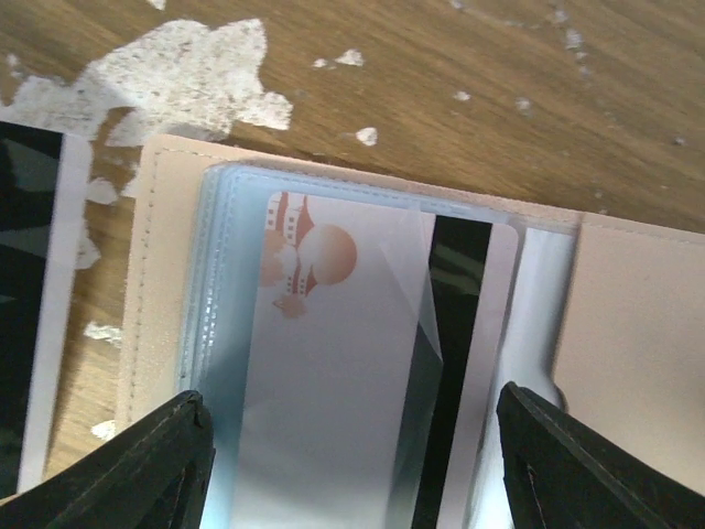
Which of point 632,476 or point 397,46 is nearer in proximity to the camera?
point 632,476

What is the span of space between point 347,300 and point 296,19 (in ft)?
0.213

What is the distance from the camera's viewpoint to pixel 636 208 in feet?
0.356

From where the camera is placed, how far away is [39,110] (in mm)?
95

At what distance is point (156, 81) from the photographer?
0.317 ft

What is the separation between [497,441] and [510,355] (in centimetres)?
2.7

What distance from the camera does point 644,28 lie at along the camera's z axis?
0.341 ft

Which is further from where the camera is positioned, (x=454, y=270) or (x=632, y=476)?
(x=454, y=270)

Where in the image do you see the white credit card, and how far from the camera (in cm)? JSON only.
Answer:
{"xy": [353, 374], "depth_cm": 9.6}

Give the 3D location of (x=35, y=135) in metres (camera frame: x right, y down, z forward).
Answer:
(-0.070, -0.029, 0.094)

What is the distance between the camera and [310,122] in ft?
0.329

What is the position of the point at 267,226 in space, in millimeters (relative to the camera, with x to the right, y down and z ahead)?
(-18, -8, 91)

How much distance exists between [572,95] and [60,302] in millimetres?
132

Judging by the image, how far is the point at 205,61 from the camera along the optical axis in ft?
0.318

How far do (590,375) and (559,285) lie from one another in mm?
24

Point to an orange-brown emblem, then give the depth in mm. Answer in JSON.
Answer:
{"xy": [308, 259], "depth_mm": 92}

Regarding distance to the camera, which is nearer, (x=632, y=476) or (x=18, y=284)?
(x=632, y=476)

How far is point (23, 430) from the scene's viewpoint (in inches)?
4.01

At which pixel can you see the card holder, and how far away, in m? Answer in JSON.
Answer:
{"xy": [163, 265], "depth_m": 0.101}

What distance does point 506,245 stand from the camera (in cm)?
9.6
